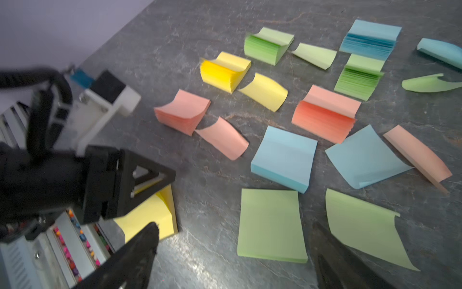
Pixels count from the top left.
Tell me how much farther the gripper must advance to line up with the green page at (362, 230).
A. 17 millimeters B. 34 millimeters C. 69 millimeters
C
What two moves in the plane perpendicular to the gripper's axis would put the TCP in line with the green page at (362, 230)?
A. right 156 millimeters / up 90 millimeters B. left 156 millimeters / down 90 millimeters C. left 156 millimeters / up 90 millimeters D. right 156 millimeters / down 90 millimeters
D
